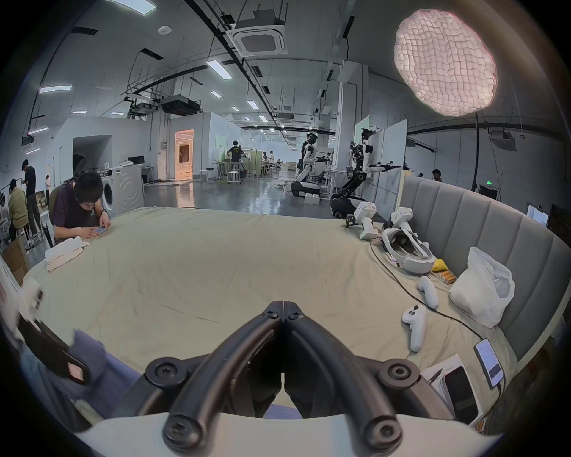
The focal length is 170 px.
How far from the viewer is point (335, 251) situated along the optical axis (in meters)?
0.647

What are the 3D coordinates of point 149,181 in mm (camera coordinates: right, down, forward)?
(-5700, -2004, 5399)

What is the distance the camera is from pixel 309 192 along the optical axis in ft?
12.674

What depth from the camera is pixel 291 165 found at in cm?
624.1

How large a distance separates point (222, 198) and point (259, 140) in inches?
157.70

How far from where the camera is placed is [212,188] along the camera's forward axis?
4603mm

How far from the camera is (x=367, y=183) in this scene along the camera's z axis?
3599 mm

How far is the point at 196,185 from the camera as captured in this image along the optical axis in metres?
5.024

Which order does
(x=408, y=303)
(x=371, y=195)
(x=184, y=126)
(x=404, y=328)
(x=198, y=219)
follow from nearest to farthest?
(x=404, y=328) < (x=408, y=303) < (x=198, y=219) < (x=371, y=195) < (x=184, y=126)

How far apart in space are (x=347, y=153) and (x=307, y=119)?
8.742 ft

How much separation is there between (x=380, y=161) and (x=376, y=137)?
2.110 ft

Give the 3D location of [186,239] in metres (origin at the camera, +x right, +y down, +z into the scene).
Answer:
(-0.416, 0.044, 0.634)

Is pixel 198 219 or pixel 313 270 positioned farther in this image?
pixel 198 219

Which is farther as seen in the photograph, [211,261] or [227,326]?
[211,261]

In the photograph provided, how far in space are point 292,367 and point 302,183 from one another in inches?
158.18

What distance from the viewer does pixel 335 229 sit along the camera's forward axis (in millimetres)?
869

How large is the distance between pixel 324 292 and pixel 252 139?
23.545 feet

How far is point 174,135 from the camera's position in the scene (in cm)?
548.5

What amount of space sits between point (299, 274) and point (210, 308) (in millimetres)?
271

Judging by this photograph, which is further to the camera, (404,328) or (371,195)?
(371,195)

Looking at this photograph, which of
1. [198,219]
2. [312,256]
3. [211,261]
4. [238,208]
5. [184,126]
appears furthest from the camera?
[184,126]

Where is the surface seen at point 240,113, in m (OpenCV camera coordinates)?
(-1.957, -5.004, 6.091)

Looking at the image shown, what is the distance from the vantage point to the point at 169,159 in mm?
5787
